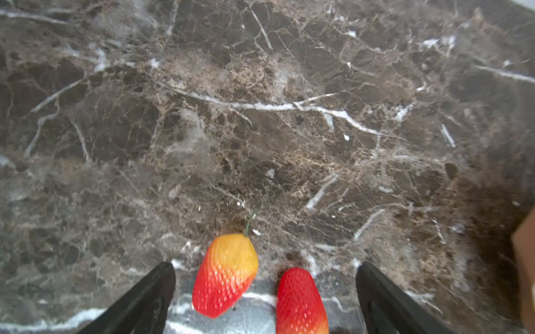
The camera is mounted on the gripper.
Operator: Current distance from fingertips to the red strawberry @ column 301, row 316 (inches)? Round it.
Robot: 3 in.
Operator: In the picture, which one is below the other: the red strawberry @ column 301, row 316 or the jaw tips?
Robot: The red strawberry @ column 301, row 316.
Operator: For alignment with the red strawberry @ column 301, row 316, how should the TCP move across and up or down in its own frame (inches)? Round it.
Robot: Right by 1 in; down by 3 in.
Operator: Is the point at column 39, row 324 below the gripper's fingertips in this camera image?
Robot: Yes.
